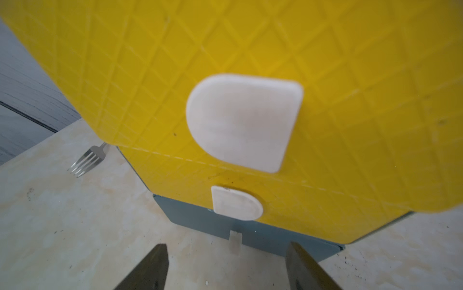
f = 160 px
The Euclidean distance from the gripper fingertips to the fork is 31.5 cm.
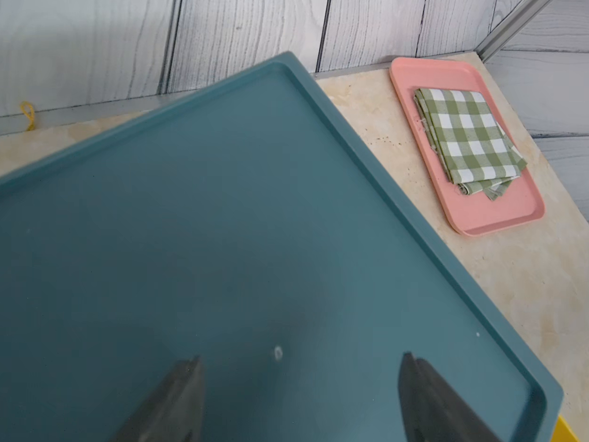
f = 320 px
The Euclidean distance from the gripper fingertips to the blue case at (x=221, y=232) is 5.3 cm.
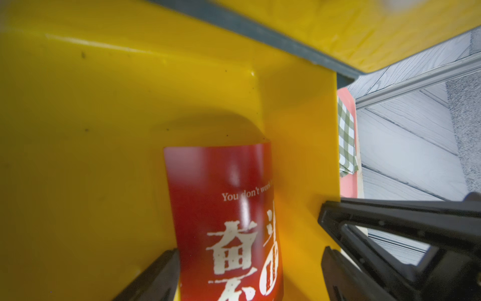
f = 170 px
The Euclidean distance from the gripper fingertips to the green-white checked cloth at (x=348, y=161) is 40.8 cm.
